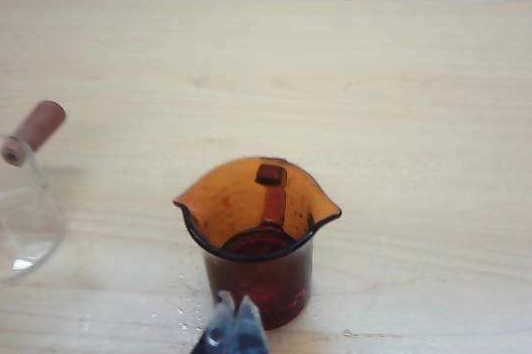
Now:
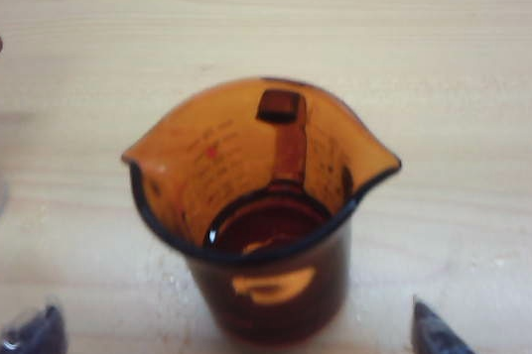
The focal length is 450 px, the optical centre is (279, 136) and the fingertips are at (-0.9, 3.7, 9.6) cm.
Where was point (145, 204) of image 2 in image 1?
[191, 227]
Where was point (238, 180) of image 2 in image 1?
[240, 221]
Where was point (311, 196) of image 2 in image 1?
[287, 233]
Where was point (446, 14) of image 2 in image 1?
[390, 110]
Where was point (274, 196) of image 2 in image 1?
[262, 233]
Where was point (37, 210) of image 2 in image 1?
[88, 239]
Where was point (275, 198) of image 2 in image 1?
[263, 234]
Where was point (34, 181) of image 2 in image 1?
[84, 219]
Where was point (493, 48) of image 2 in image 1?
[421, 137]
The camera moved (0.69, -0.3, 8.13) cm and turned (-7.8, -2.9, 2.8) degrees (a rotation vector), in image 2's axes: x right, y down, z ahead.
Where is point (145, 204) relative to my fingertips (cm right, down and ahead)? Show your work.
Same point in image 1: (191, 227)
Lens distortion: small
With the camera's turn undone = (191, 227) rotated by (7.8, 2.9, -2.8) degrees = (219, 168)
Shift in x = 219 - 145 = 74 px
Pixels from centre = 219 - 279 = -60 px
Depth = (focal length * move right - pixels from centre * move ahead) / shift = (450 * 0.69 - (-60) * 8.13) / 74 = (310.5 - (-487.8)) / 74 = 798.3 / 74 = 10.8 cm
Right of the camera = (x - centre x) * depth / focal length = (145 - 279) * 10.8 / 450 = -3.2 cm
Down from the camera = (y - centre y) * depth / focal length = (204 - 136) * 10.8 / 450 = 1.6 cm
Offset = (right, down, depth) - fingertips = (-3.2, 1.6, 10.8) - (-0.9, 3.7, 9.6) = (-2.3, -2.1, 1.2) cm
Between the fingers? no
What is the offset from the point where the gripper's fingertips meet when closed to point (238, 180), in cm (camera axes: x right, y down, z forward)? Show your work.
Same point in image 1: (240, 221)
Lens distortion: small
With the camera's turn undone = (240, 221) rotated by (7.8, 2.9, -2.8) degrees = (266, 160)
Shift in x = 266 - 238 = 28 px
Pixels from centre = 266 - 279 = -13 px
Depth = (focal length * move right - pixels from centre * move ahead) / shift = (450 * 0.69 - (-13) * 8.13) / 28 = (310.5 - (-105.69)) / 28 = 416.19 / 28 = 14.9 cm
Right of the camera = (x - centre x) * depth / focal length = (238 - 279) * 14.9 / 450 = -1.4 cm
Down from the camera = (y - centre y) * depth / focal length = (180 - 136) * 14.9 / 450 = 1.5 cm
Offset = (right, down, depth) - fingertips = (-1.4, 1.5, 14.9) - (-0.9, 3.7, 9.6) = (-0.5, -2.2, 5.3) cm
Between the fingers? no
